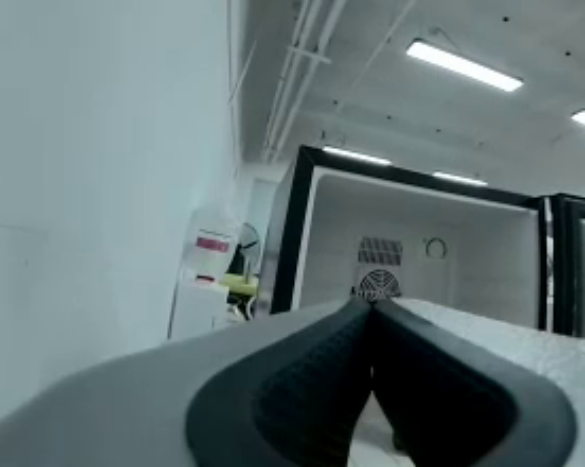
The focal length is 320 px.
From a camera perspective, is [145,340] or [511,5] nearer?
[145,340]

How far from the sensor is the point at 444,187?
1.340ft

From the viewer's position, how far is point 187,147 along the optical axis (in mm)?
1494

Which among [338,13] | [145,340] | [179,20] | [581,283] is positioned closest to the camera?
[581,283]

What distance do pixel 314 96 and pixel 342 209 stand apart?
4887 mm

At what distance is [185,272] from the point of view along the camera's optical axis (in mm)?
2023

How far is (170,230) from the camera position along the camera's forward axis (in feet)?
5.136

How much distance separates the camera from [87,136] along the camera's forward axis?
597mm

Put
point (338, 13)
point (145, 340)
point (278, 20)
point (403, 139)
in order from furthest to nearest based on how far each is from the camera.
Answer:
point (403, 139)
point (278, 20)
point (338, 13)
point (145, 340)

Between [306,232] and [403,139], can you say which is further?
[403,139]

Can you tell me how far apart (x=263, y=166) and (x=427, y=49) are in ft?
12.418

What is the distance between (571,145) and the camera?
4026 millimetres

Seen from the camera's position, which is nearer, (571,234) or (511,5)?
(571,234)

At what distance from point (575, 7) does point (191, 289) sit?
161.42 inches

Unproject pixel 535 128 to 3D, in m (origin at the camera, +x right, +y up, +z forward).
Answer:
(4.047, 1.602, 4.163)

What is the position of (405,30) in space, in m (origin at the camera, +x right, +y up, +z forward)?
(1.215, 2.257, 2.939)

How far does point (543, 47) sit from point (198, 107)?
147.26 inches

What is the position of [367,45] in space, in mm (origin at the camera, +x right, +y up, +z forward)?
(856, 2280, 3374)

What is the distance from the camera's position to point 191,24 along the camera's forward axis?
0.939 m

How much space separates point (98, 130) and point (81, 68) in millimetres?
162

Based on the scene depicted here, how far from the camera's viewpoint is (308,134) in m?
5.330

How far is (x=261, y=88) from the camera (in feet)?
13.396

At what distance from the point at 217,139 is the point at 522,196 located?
214.8cm
